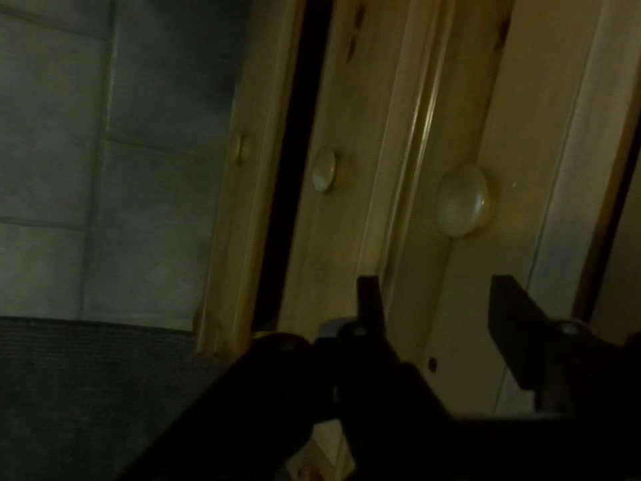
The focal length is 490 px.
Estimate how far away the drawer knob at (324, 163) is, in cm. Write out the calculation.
True size ≈ 4.7 cm
Edge pixels: (319, 191), (328, 148)
Size in the image = √((328 - 319)² + (191 - 148)²) = 44 px
Distance from the camera = focal length · true size / size in the image = 490 · 4.7 / 44 = 52.3 cm
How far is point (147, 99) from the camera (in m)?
0.836
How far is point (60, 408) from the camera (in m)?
0.888
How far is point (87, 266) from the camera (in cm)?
86.0
